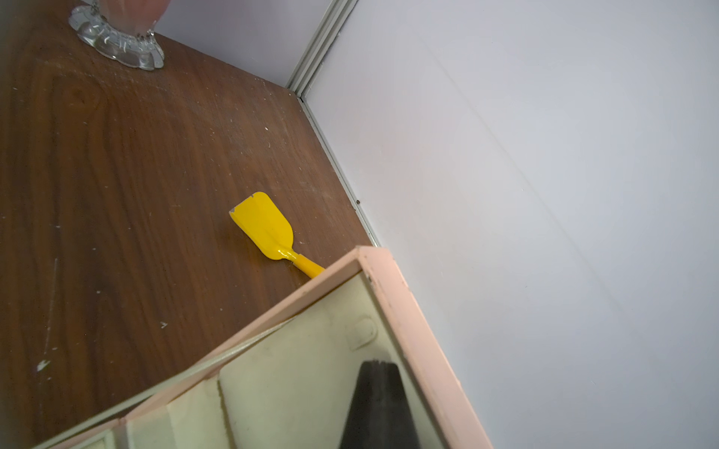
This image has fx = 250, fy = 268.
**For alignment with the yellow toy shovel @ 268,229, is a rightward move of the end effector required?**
No

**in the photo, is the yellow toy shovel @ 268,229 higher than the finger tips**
Yes

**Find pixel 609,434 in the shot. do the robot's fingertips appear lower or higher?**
Higher

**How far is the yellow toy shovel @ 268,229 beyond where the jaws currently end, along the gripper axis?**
Approximately 0.257m

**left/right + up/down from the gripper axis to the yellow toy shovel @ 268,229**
0.142m to the left; 0.078m down

